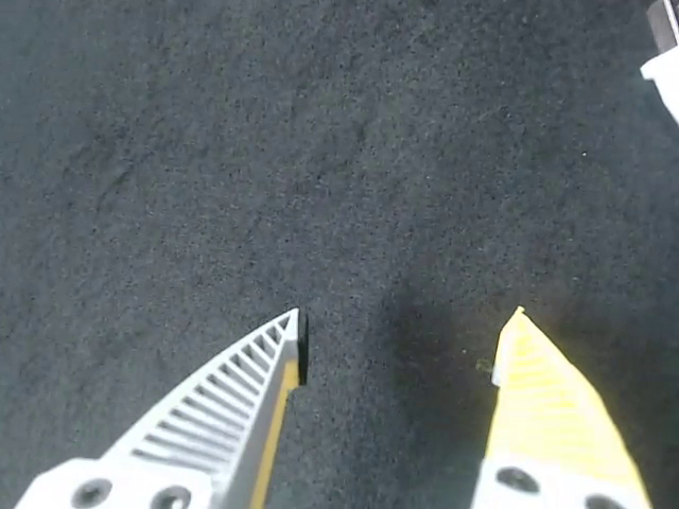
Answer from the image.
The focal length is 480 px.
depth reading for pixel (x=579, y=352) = 13.9 cm
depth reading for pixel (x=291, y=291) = 16.3 cm
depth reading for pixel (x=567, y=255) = 14.4 cm
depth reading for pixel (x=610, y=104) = 14.7 cm
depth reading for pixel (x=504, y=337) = 11.4 cm
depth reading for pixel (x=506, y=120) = 15.4 cm
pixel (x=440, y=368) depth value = 14.8 cm
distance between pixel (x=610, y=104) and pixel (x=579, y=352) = 7.5 cm
